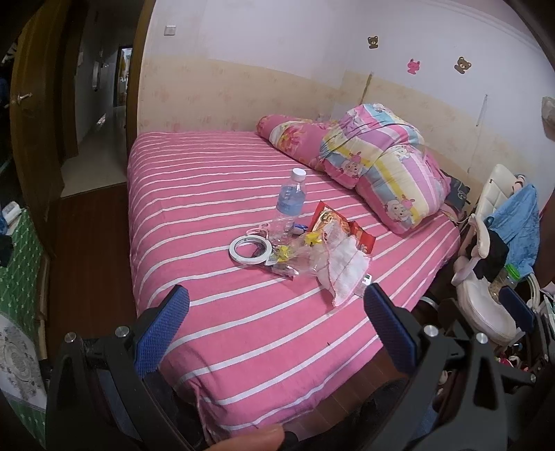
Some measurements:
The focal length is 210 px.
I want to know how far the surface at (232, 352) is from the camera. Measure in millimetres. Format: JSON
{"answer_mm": 321}

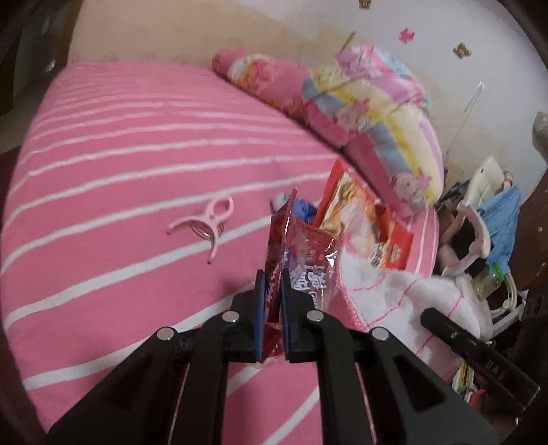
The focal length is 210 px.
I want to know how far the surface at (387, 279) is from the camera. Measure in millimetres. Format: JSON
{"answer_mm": 188}

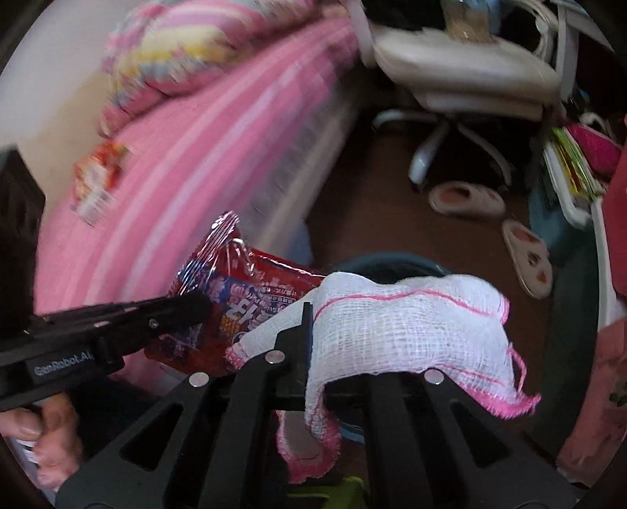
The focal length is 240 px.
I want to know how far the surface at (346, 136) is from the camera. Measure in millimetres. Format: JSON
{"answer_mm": 693}

